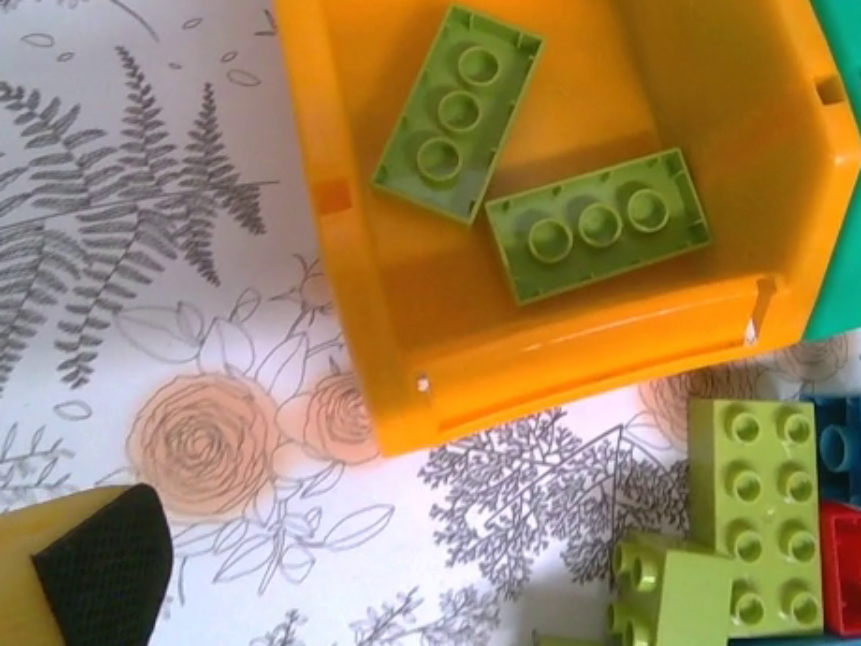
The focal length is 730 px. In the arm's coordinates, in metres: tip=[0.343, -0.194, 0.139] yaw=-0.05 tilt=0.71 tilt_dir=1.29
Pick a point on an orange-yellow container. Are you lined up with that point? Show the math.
Orange-yellow container: pixel (298, 81)
Spot straight below the gripper: (440, 467)
Gap right in the image ≈ -0.035 m
Gap up in the image ≈ 0.079 m
Image right, in the arm's axes = (cos(yaw), sin(yaw)) = (cos(-0.05), sin(-0.05)) = (0.999, -0.050)
Image up, in the arm's axes = (-sin(yaw), cos(yaw)) = (0.050, 0.999)
Move = gap right × image right + gap up × image up = -0.035 × (0.999, -0.050) + 0.079 × (0.050, 0.999) = (-0.031, 0.081) m
Target = tip + move = (0.343, -0.194) + (-0.031, 0.081) = (0.312, -0.113) m
Length of the move = √((-0.031)² + 0.081²) = 0.087 m
Lined up (within 0.02 m)? 0.087 ≥ 0.02, so no
